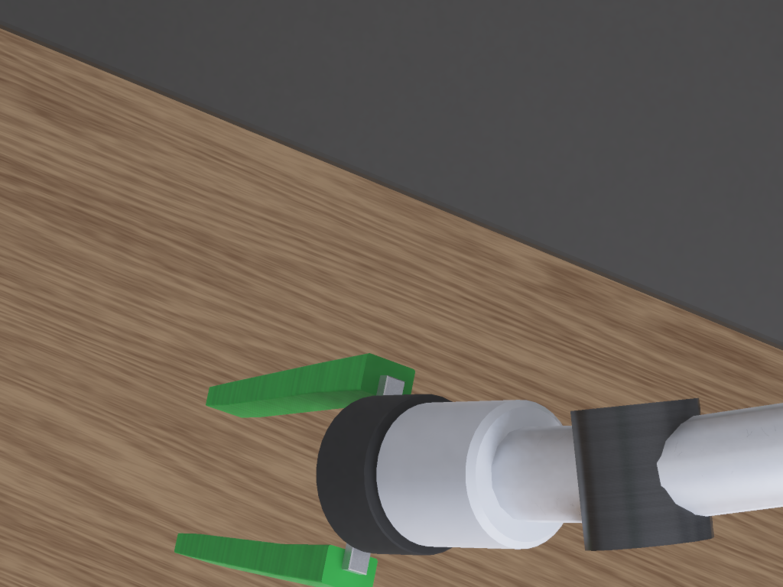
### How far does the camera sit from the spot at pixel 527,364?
Close to 2.41 metres.

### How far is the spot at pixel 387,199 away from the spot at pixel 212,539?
Around 1.08 metres, point to point.

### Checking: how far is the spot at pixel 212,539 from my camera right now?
Estimated at 1.35 metres.

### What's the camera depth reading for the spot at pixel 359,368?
1.30 metres.

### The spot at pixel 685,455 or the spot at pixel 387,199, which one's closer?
Pretty sure it's the spot at pixel 685,455.

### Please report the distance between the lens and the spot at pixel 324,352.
Close to 2.41 metres.

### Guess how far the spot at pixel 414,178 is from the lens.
Somewhere near 1.55 metres.

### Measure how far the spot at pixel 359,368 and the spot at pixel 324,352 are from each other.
Somewhere around 1.11 metres.

